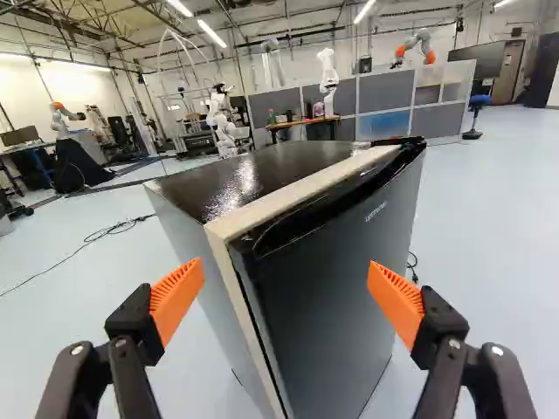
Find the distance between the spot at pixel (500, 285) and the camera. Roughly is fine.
102 cm
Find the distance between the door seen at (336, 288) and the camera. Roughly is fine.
32 cm
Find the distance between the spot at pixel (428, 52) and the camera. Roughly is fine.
312 cm
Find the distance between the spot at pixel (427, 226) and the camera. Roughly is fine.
155 cm
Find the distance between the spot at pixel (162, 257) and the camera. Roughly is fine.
168 cm
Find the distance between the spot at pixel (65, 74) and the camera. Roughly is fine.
514 cm
